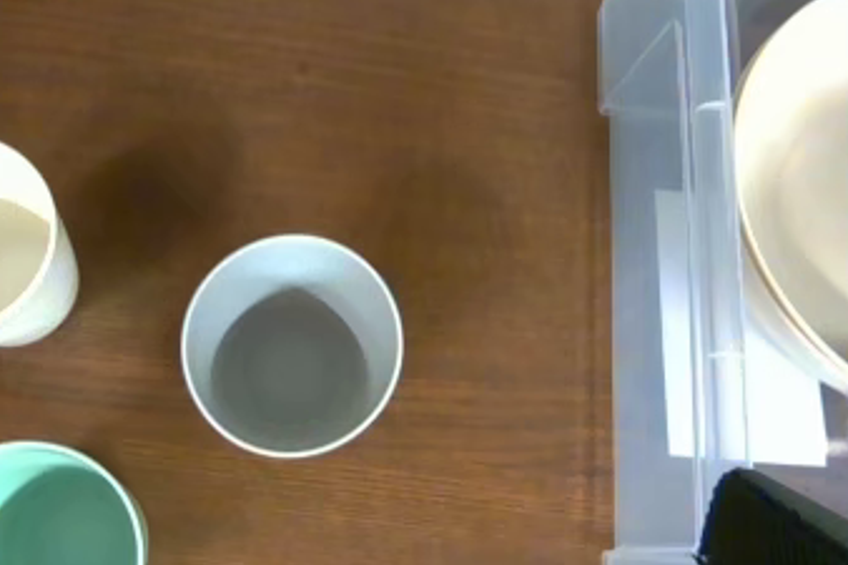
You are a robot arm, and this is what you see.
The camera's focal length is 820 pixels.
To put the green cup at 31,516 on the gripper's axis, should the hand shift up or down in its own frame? down
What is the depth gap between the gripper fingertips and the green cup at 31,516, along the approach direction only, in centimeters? 17.6
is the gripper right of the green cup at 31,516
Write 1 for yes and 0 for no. 1
